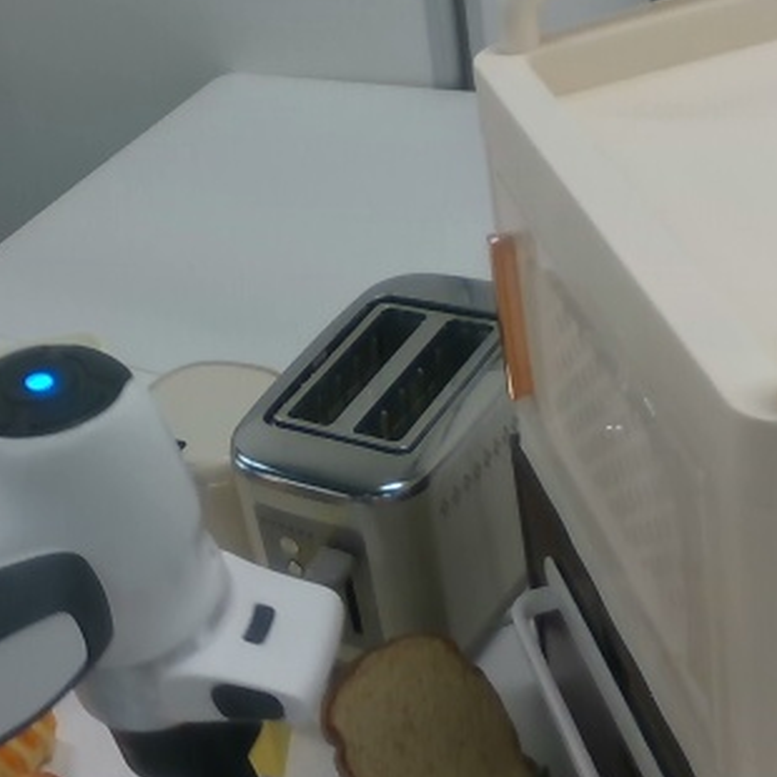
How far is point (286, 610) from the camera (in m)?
0.678
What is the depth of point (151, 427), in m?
0.612
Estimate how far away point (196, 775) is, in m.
0.714
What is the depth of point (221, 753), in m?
0.711
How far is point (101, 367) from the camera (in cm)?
61.3
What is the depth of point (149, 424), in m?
0.610
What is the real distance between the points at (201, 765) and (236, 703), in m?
0.064
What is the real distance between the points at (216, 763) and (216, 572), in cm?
10.5
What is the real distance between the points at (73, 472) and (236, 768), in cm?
21.2
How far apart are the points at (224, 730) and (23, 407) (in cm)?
20.7
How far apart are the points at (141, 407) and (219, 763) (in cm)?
20.2
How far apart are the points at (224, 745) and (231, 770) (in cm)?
1.8
